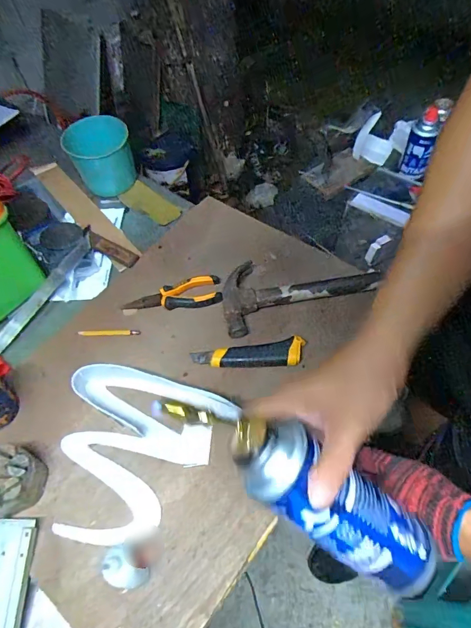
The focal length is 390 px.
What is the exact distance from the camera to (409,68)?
86.9 cm

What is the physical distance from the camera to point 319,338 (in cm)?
57.6

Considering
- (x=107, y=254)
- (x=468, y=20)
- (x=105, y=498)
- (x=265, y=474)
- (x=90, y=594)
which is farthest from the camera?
(x=468, y=20)

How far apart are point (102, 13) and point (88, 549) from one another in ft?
4.505

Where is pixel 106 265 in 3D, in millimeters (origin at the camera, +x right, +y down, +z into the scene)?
(-229, -85, 689)

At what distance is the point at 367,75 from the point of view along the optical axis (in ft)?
2.829

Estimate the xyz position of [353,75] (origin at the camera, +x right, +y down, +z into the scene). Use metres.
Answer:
(0.260, -0.524, 0.860)

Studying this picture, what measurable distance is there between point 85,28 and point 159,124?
39.8cm

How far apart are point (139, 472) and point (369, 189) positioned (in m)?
0.880

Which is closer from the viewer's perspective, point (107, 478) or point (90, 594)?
point (90, 594)

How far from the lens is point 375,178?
3.326 ft

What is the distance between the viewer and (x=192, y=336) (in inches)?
23.54

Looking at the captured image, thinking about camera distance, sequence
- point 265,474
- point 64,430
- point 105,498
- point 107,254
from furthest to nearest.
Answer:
point 107,254
point 64,430
point 105,498
point 265,474

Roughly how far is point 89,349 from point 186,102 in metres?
1.211

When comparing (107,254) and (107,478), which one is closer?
(107,478)

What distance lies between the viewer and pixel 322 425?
30.0 centimetres

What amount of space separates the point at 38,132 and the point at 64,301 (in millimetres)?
455

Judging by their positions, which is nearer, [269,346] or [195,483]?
[195,483]

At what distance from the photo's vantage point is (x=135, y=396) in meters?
0.554

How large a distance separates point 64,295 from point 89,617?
46.1 cm

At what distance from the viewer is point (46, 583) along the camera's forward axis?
1.410ft

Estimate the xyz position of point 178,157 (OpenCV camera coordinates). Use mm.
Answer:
(-218, -597, 1487)

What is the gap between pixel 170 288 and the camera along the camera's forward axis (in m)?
0.623
